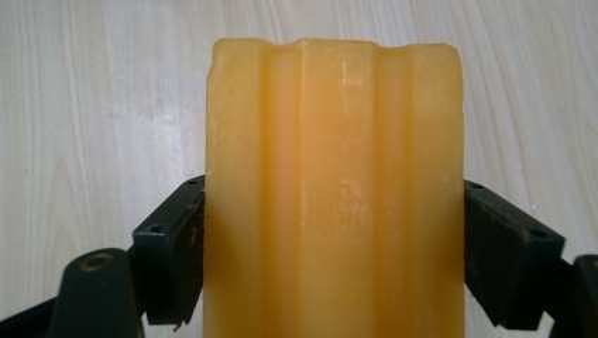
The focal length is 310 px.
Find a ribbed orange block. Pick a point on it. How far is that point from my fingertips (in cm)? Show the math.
Where the fingertips would meet: at (322, 186), depth ≈ 11.2 cm
Ribbed orange block: at (333, 264), depth ≈ 7.7 cm
Forward = object depth - fingertip depth = 7.7 - 11.2 = -3.5 cm
Right of the fingertips ≈ 0.0 cm
Down from the fingertips ≈ 1.7 cm
Distance = sqrt(forward^2 + right^2 + down^2) = sqrt((-3.5)^2 + 0.0^2 + 1.7^2) = 3.9 cm
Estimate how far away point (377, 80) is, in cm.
8.0
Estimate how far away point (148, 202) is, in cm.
19.5
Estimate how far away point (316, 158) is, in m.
0.078
